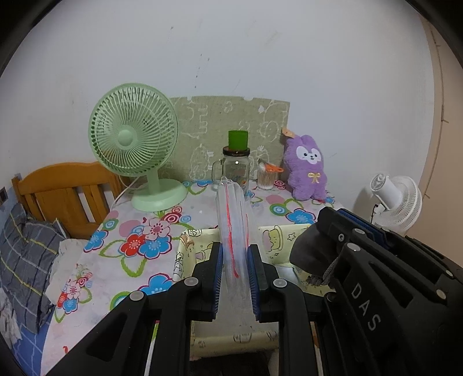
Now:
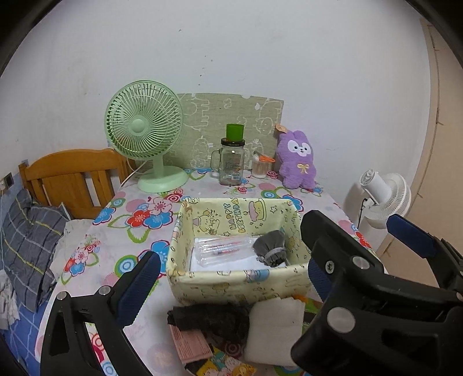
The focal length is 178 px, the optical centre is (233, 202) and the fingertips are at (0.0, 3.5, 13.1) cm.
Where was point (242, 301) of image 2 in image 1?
[260, 350]
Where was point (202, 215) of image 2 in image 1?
[206, 249]
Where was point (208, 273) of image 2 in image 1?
[223, 341]
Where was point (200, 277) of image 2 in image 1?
[213, 347]
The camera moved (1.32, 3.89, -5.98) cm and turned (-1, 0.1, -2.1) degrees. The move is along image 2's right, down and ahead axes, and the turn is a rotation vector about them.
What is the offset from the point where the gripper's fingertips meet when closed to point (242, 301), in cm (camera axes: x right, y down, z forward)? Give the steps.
Same point in image 1: (260, 350)
Lens distortion: too large to triangulate
Estimated depth ~ 22.6 cm
Right of the camera ~ 1.3 cm
Down from the camera ~ 14.2 cm
From the fingertips = (right, down, depth) - fingertips = (1.3, 14.2, 22.6) - (0.0, 3.5, 13.1) = (1.3, 10.7, 9.5) cm
Would the fingertips close on that exact spot? no
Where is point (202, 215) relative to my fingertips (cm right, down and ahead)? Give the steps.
Same point in image 1: (206, 249)
Lens distortion: small
Without the rotation = (206, 249) rotated by (1, -0.1, 2.1) degrees = (204, 245)
Shift in y = 245 - 215 = 30 px
Pixels from centre = 245 - 202 = 43 px
Depth = (focal length * move down - pixels from centre * move ahead) / shift = (178 * 3.89 - 43 * (-5.98)) / 30 = (692.42 - (-257.14)) / 30 = 949.56 / 30 = 31.7 cm
Right of the camera = (x - centre x) * depth / focal length = (202 - 233) * 31.7 / 178 = -5.5 cm
Down from the camera = (y - centre y) * depth / focal length = (215 - 202) * 31.7 / 178 = 2.3 cm
From the fingertips = (right, down, depth) - fingertips = (-5.5, 2.3, 31.7) - (0.0, 3.5, 13.1) = (-5.5, -1.2, 18.6) cm
Would the fingertips close on that exact spot? no
